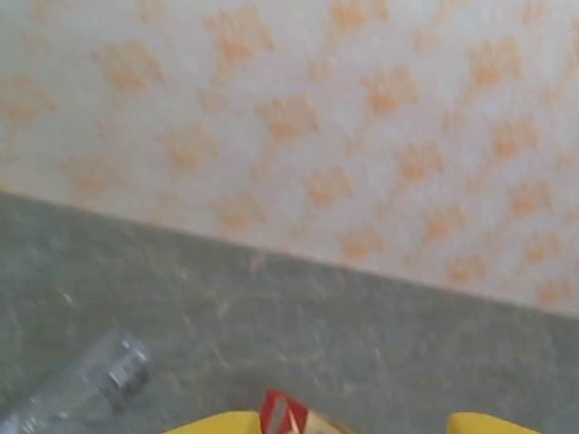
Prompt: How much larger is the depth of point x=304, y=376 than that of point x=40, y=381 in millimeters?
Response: 104 millimeters.

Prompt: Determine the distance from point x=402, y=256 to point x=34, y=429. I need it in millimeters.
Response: 430 millimeters.

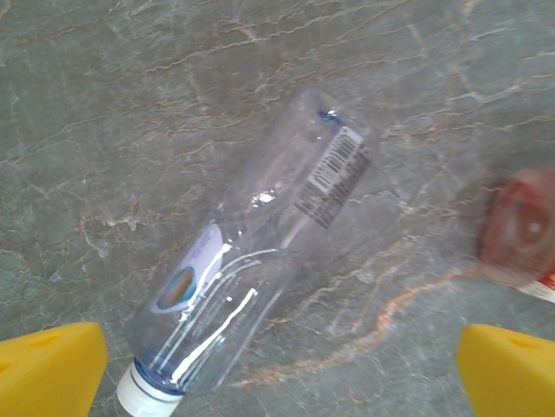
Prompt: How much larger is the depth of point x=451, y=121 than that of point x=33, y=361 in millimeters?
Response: 145 millimeters.

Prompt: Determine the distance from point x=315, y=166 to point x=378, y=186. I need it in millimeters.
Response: 69 millimeters.

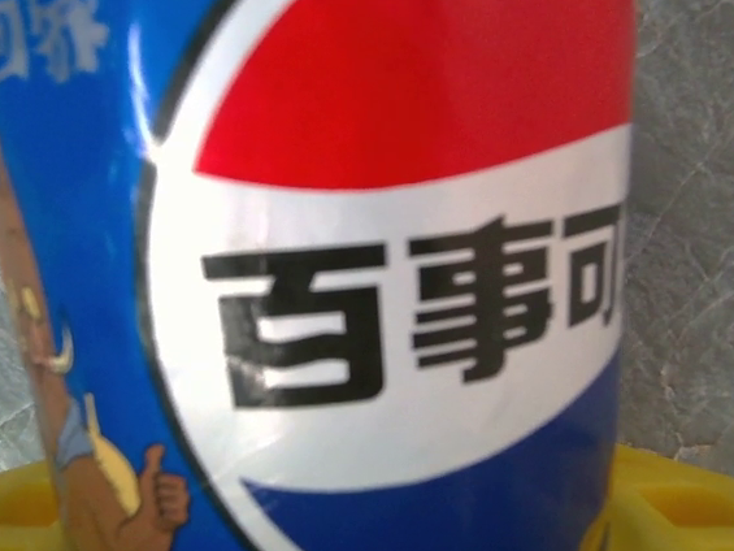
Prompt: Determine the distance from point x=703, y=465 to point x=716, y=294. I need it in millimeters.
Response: 34 millimeters.

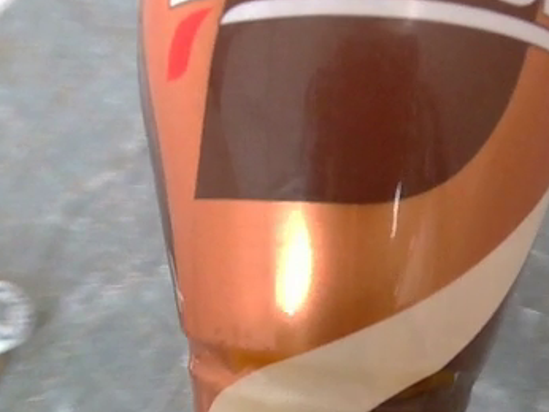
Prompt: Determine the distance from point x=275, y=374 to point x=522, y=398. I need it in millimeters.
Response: 131 millimeters.

